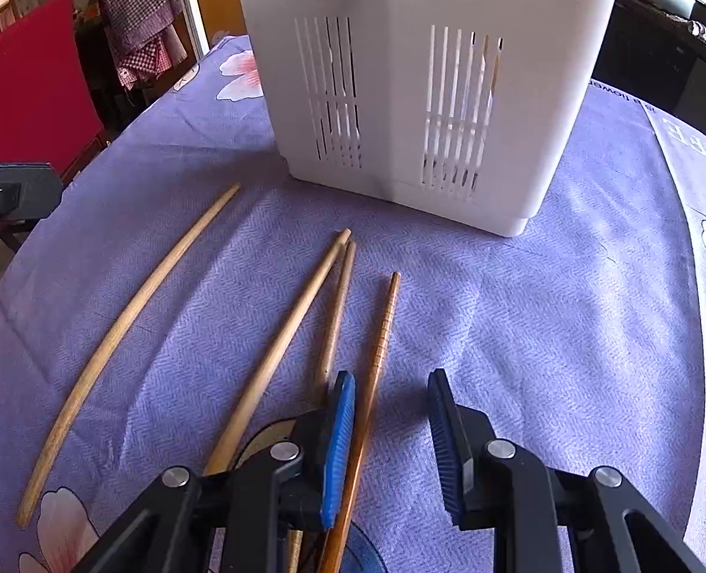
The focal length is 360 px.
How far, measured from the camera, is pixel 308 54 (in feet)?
0.400

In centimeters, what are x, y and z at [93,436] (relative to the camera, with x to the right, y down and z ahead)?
(-12.4, 6.8, 12.5)

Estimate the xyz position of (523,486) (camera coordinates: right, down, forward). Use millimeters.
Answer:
(34, 41, 59)

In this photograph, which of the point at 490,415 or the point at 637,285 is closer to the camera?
the point at 490,415

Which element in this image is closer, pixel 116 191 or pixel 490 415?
pixel 490 415

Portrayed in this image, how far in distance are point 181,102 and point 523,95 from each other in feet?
1.028

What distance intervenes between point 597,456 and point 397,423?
0.082m

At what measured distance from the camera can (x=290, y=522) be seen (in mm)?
66

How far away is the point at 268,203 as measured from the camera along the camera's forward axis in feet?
0.619

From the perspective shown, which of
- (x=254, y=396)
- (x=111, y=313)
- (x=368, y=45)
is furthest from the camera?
(x=111, y=313)

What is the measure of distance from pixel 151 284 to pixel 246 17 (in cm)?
13.5

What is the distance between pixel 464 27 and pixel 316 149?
0.097 m

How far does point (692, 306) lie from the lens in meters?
0.129

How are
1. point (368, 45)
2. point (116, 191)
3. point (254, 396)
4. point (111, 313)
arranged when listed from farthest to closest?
point (116, 191), point (111, 313), point (254, 396), point (368, 45)

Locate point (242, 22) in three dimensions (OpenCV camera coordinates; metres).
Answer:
(-0.462, -1.034, 1.083)

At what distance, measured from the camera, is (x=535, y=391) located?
122mm

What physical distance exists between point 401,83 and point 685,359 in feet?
0.596

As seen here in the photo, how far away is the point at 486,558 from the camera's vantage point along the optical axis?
9.1 cm

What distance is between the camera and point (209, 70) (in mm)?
321

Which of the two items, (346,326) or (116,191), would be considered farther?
(116,191)

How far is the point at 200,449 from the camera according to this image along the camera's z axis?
121 mm

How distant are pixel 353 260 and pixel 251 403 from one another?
0.249ft

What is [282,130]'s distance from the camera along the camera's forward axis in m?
0.168
